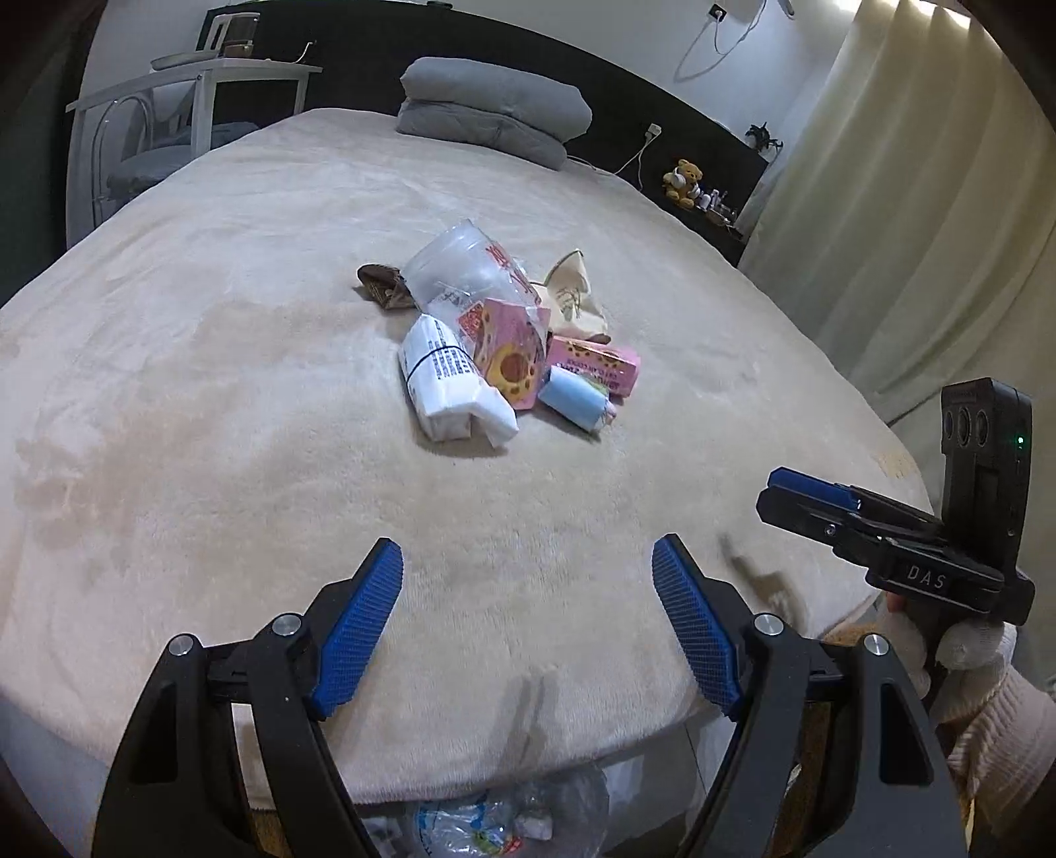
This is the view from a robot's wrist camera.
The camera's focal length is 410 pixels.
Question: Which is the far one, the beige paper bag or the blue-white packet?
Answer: the beige paper bag

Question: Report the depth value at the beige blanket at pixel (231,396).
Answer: approximately 6.4 in

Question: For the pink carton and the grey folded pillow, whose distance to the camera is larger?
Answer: the grey folded pillow

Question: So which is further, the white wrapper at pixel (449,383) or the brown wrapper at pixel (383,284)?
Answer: the brown wrapper

